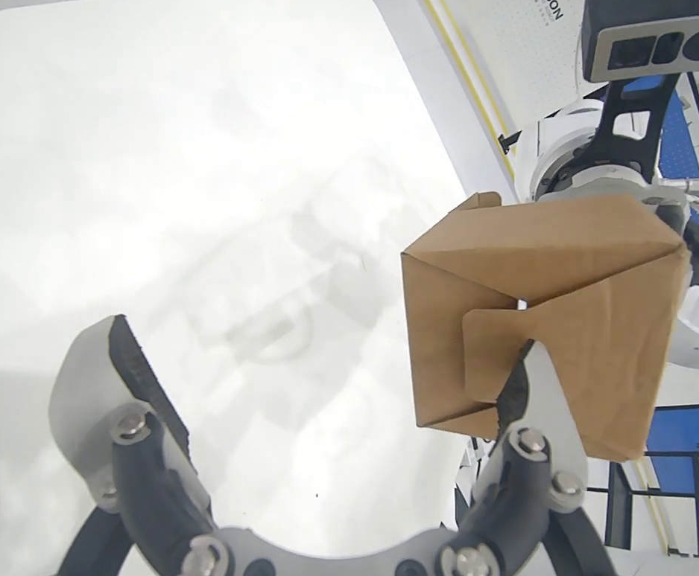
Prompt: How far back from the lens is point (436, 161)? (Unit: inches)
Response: 23.7 inches

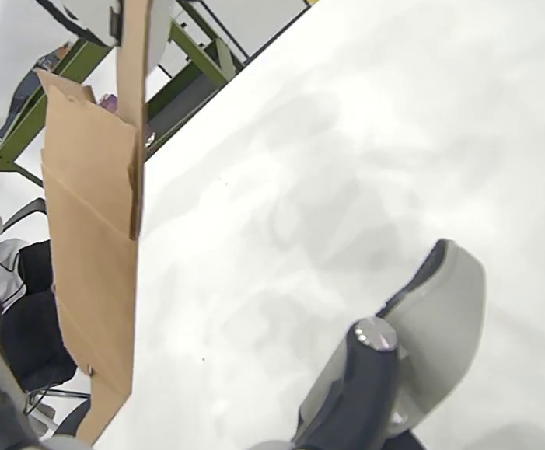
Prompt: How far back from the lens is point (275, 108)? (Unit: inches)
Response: 19.0 inches

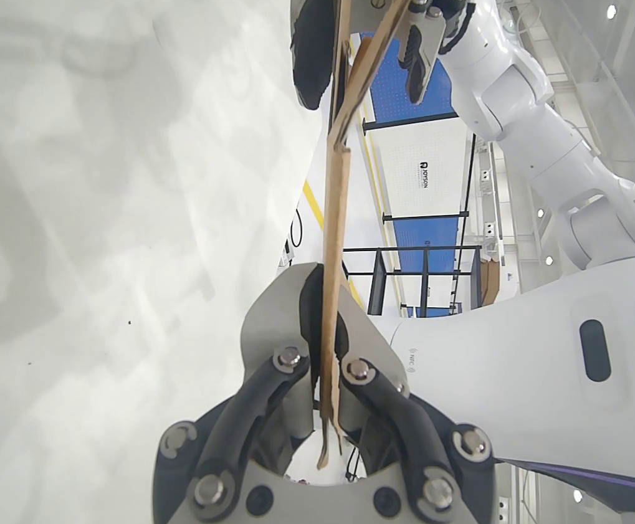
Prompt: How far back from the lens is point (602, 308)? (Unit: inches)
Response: 12.1 inches

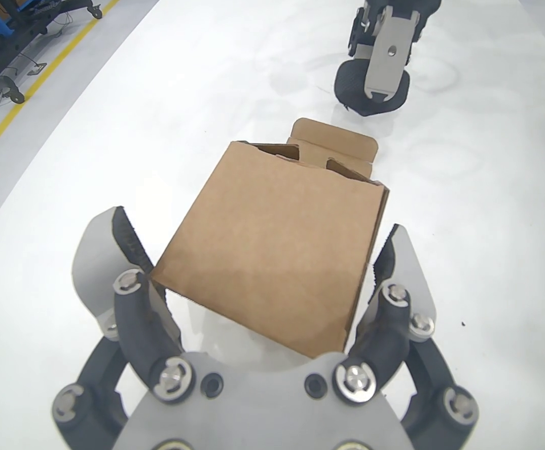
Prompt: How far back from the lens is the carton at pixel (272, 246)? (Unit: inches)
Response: 3.9 inches

